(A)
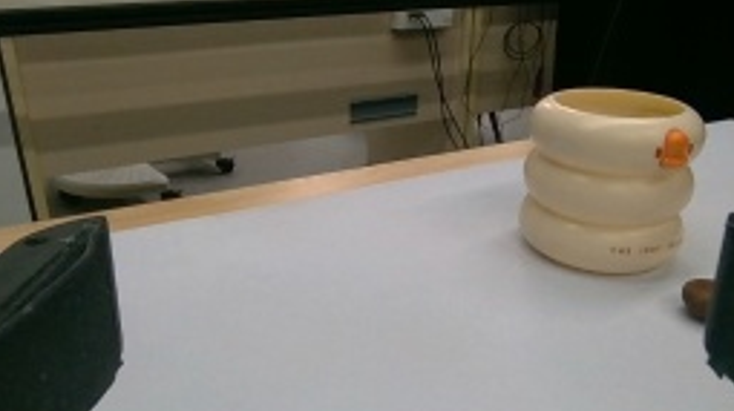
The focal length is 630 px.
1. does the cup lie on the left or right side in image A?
right
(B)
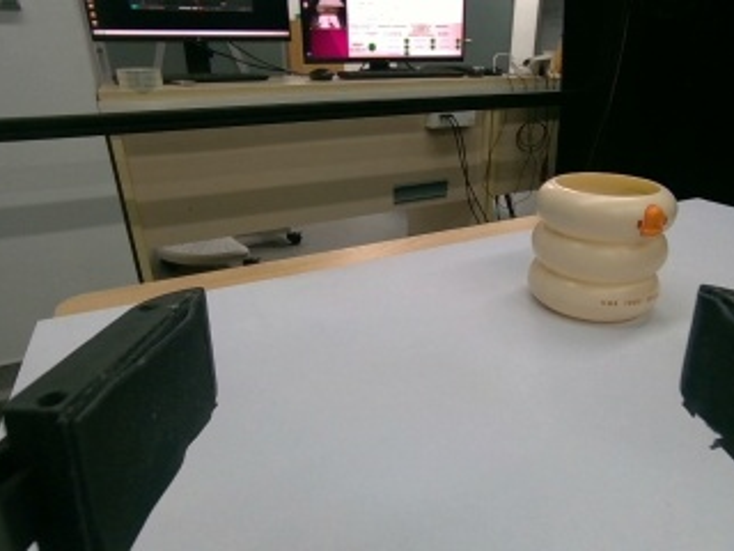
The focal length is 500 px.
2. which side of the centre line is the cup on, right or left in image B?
right
